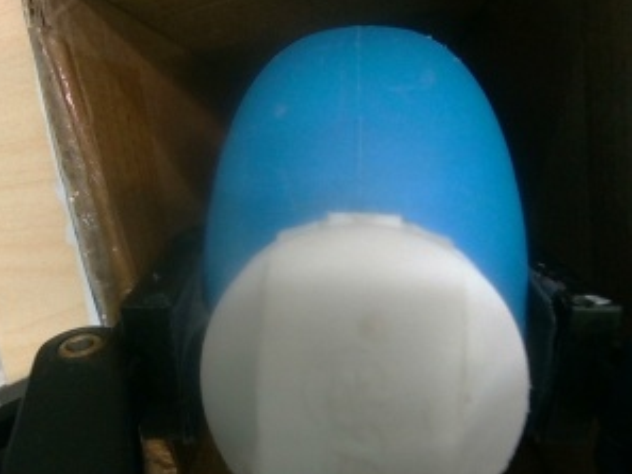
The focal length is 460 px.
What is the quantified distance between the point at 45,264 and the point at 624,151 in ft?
0.979

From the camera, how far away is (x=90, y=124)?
3.14 inches

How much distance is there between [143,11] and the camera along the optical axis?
0.096 metres

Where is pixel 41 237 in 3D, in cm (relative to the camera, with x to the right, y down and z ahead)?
(-16.9, 0.0, 27.9)

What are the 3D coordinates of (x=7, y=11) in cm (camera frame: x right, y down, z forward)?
(-18.0, -13.2, 26.4)

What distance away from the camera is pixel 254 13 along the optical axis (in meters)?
0.112

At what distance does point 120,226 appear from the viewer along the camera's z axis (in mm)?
86

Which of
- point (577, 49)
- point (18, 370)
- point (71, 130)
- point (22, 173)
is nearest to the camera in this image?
point (71, 130)

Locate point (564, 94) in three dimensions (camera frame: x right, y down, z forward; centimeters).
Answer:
(5.9, -3.4, 11.1)

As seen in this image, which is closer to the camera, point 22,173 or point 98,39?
point 98,39

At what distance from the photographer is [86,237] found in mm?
82

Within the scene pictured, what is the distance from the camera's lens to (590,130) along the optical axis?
0.101 meters

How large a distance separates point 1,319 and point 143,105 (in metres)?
0.270

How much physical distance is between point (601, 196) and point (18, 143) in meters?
0.301

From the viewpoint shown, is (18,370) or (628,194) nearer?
(628,194)

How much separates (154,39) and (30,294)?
0.245 metres

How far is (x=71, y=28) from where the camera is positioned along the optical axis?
7.7 centimetres

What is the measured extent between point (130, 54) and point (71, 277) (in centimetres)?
22.3

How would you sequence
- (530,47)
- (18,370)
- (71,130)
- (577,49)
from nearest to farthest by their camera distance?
(71,130), (577,49), (530,47), (18,370)

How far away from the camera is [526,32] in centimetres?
12.5

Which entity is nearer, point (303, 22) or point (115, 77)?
point (115, 77)

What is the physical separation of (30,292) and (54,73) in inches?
10.25

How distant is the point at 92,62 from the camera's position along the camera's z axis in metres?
0.083
